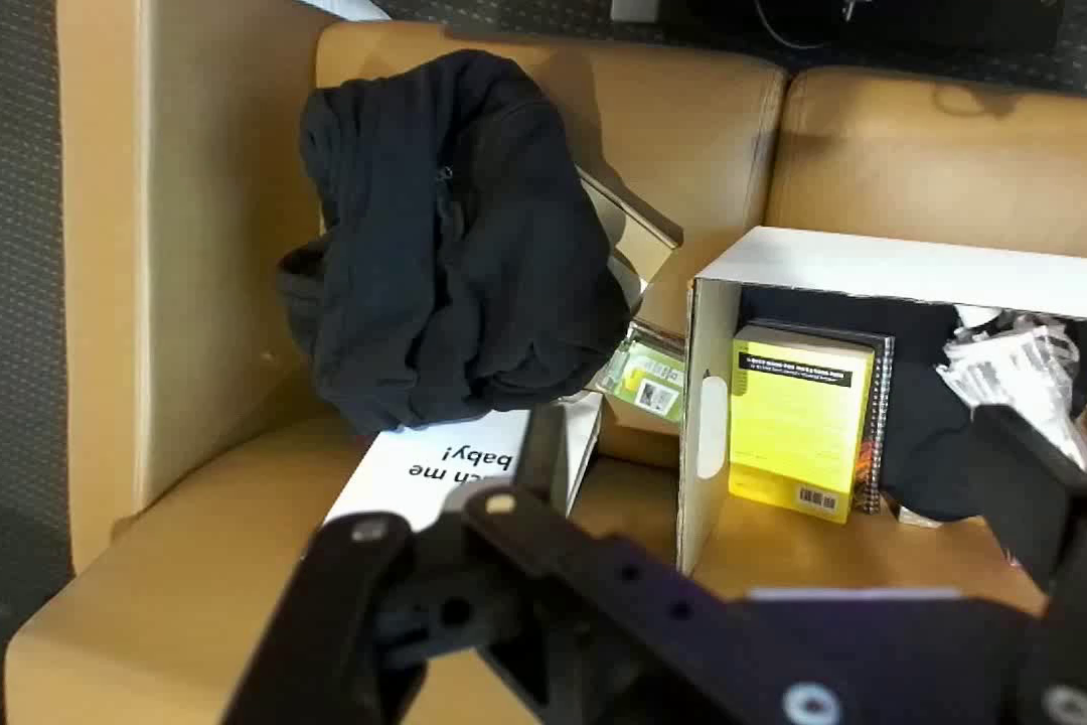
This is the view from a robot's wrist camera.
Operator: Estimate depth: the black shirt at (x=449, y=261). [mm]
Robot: Somewhere near 713 millimetres.
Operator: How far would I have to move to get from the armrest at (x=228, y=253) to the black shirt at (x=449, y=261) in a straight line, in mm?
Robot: About 281 millimetres apart.
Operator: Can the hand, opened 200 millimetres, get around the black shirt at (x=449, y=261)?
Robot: No
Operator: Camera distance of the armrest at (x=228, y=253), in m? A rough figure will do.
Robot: Close to 0.81 metres.
